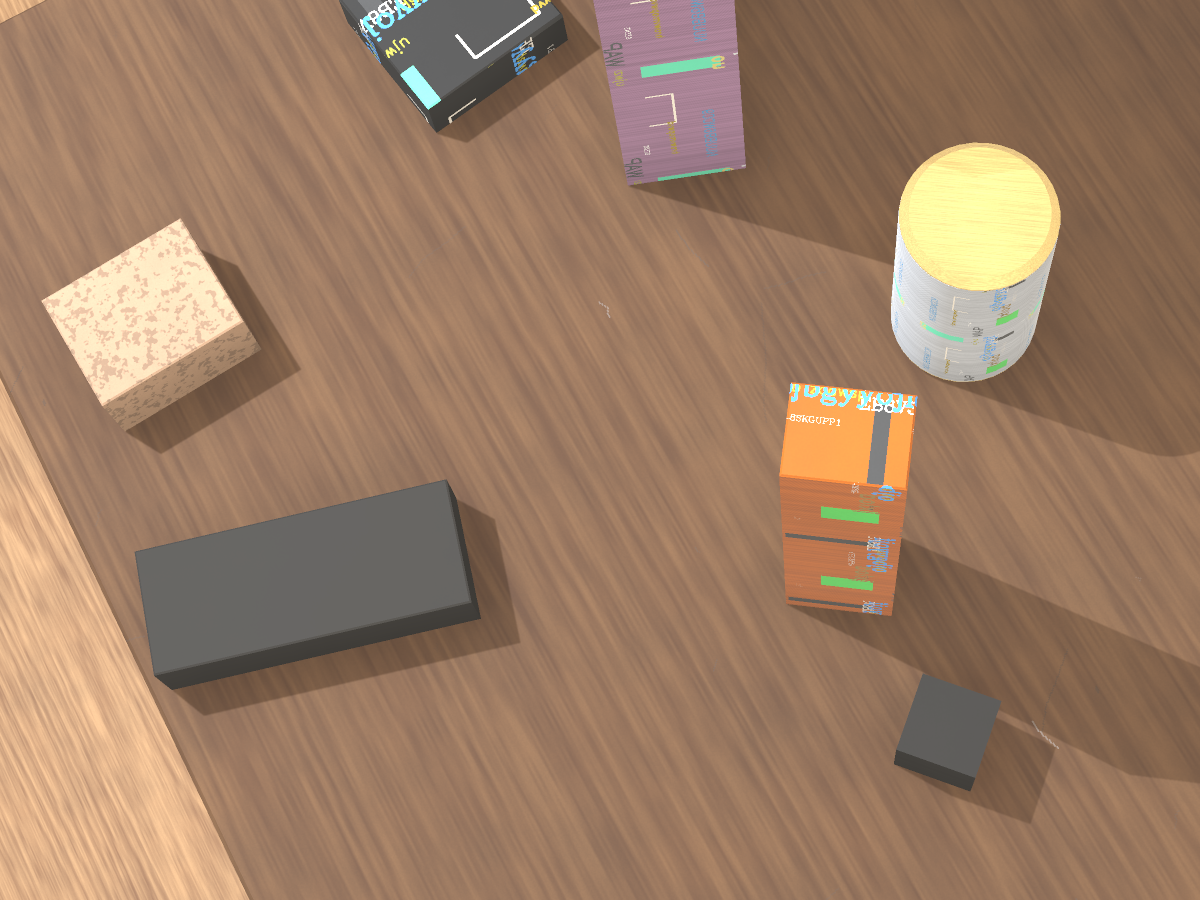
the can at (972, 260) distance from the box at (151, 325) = 37.5 centimeters
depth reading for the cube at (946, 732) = 99.8 centimeters
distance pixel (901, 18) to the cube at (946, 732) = 35.5 centimeters
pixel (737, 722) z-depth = 104.2 centimeters
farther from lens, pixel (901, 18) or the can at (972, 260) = pixel (901, 18)
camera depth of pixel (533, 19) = 112.5 centimeters
